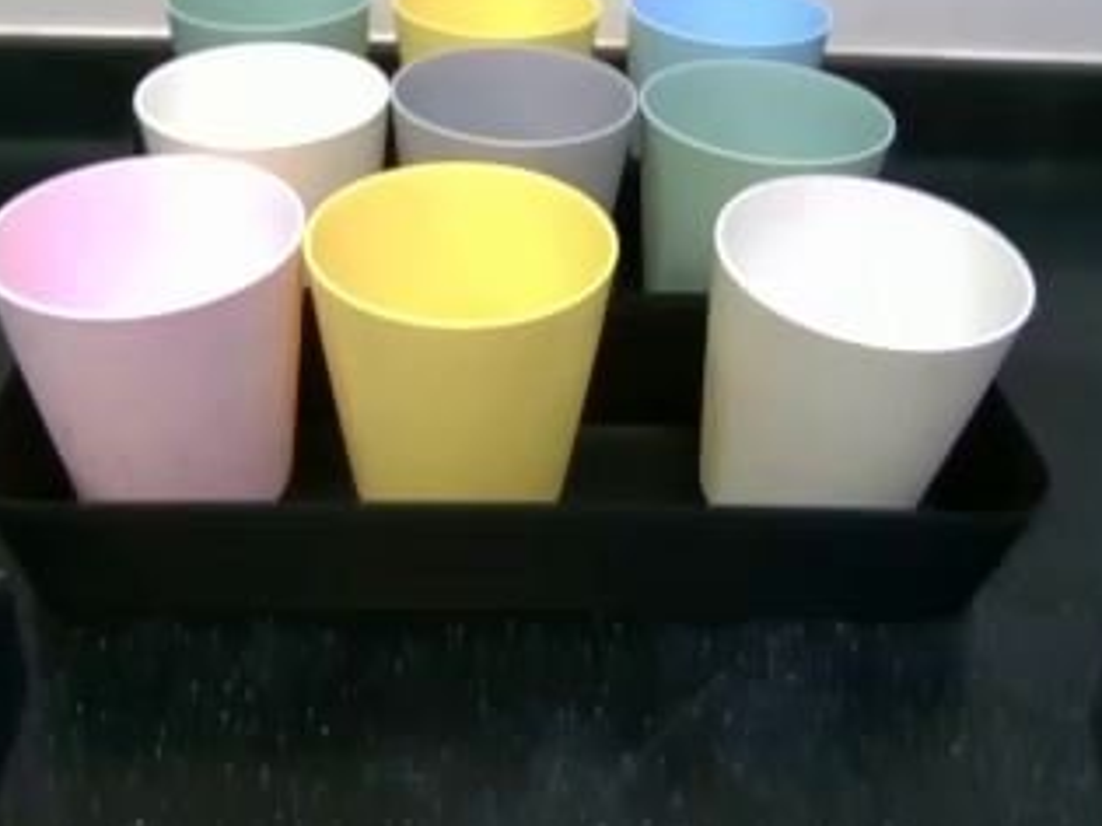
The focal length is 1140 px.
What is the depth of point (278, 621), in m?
0.285
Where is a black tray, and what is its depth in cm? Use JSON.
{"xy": [631, 547], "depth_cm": 26.8}
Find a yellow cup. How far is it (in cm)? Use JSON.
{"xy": [460, 250], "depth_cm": 30.2}
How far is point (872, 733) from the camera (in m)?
0.262
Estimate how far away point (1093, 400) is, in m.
0.370
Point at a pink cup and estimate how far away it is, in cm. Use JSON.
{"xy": [141, 250], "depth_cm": 29.1}
